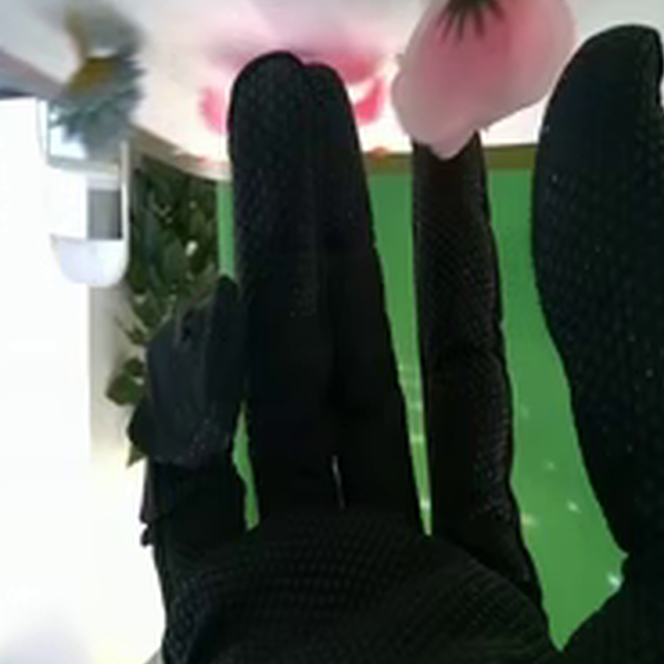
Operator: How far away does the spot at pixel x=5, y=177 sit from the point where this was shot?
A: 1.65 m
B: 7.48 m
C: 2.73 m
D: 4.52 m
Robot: C
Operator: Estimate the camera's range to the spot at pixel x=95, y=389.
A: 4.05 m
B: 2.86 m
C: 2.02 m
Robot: B
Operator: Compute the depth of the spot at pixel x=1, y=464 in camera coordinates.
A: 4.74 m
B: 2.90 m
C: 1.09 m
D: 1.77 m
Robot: B
